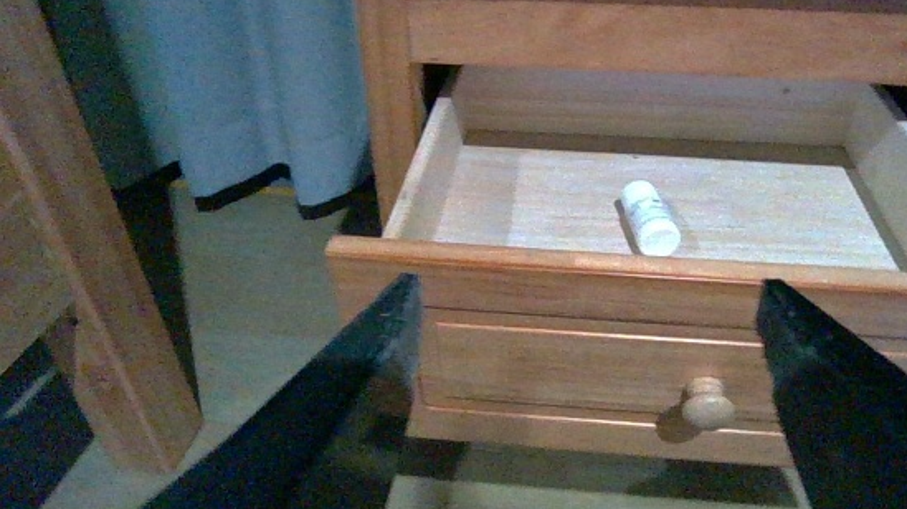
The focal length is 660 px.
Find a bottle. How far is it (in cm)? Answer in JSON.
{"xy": [655, 232], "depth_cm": 42.8}
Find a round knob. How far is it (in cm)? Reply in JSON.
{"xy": [706, 409], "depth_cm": 31.2}
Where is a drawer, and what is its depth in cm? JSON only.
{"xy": [567, 339], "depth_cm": 31.5}
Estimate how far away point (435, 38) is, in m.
0.435
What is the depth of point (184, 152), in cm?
82.9
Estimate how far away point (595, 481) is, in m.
0.608
